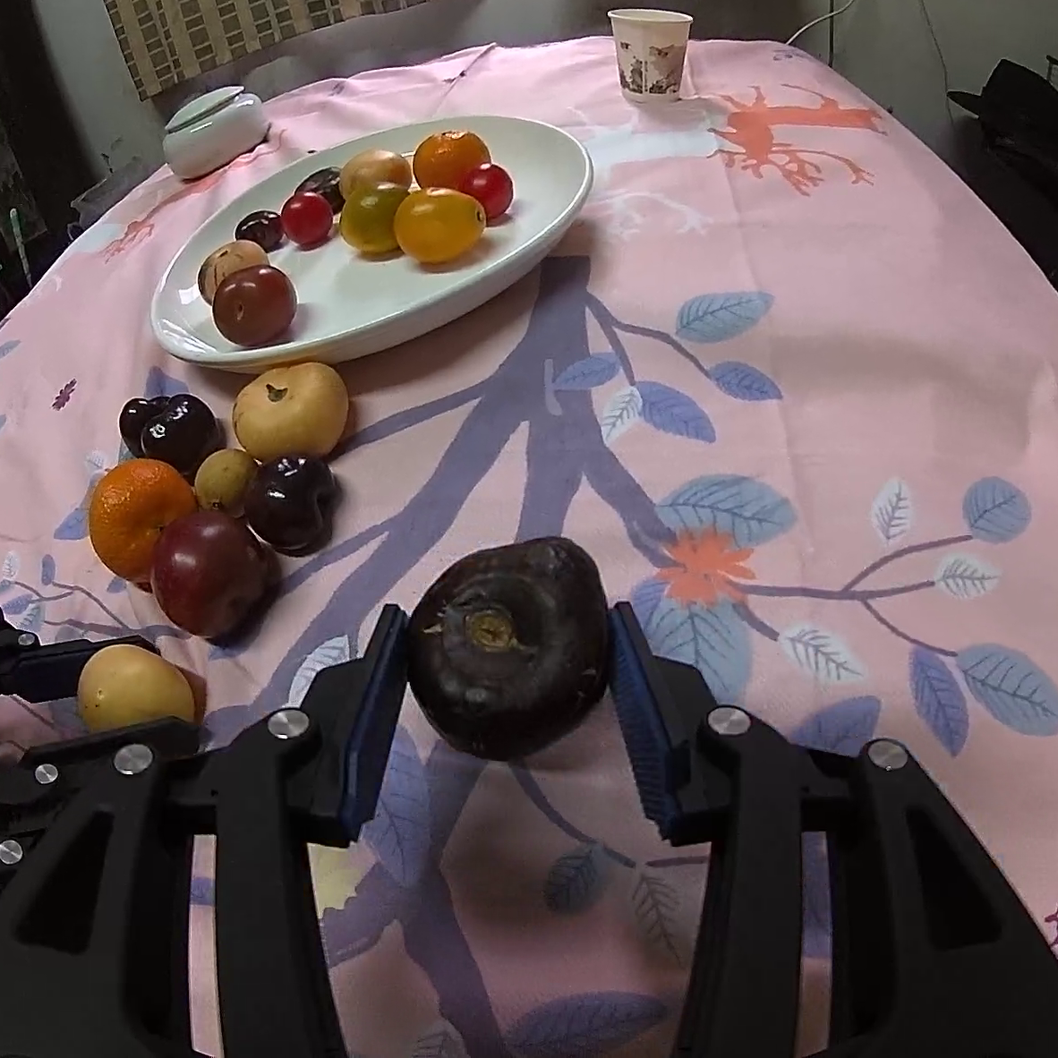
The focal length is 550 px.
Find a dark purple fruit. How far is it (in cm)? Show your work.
Position in the image: (510, 631)
Endpoints: (409, 672), (607, 633)
Apparent size = √((607 − 409)² + (672 − 633)²) = 202 px
Actual size ≈ 4.1 cm
Distance = focal length × actual size / apparent size = 550 × 4.1 / 202 = 11.2 cm
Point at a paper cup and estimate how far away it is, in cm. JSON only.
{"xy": [650, 41], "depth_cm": 33.2}
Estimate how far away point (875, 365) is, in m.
0.174
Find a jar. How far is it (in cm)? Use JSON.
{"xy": [222, 123], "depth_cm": 47.2}
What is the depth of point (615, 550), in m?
0.159
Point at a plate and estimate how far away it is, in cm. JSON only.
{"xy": [356, 304], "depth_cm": 25.0}
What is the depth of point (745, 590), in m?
0.141
